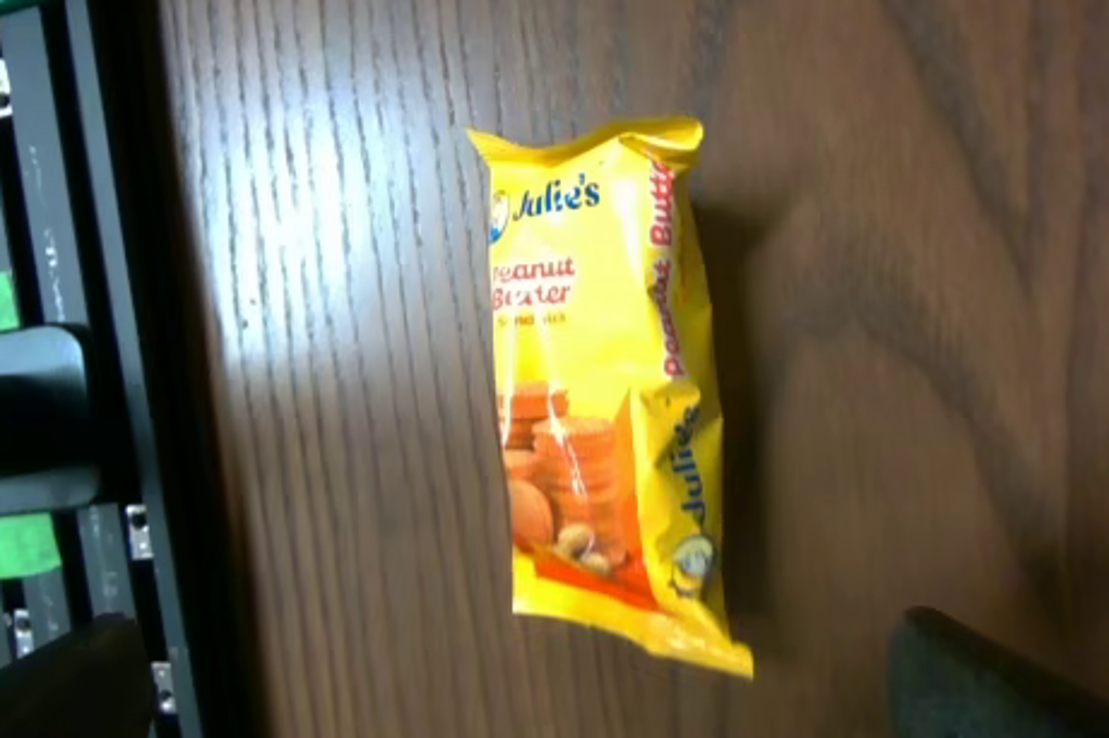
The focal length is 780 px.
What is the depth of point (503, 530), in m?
0.20
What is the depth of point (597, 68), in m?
0.19
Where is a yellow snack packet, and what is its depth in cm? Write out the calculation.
Location: (600, 296)
Opposite edges: (587, 137), (633, 639)
Size in the image = sqrt((633 - 587)**2 + (639 - 137)**2) = 504 px
True size ~ 10.6 cm
Distance = focal length * true size / size in the image = 780 * 10.6 / 504 = 16.4 cm
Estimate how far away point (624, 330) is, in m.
0.15
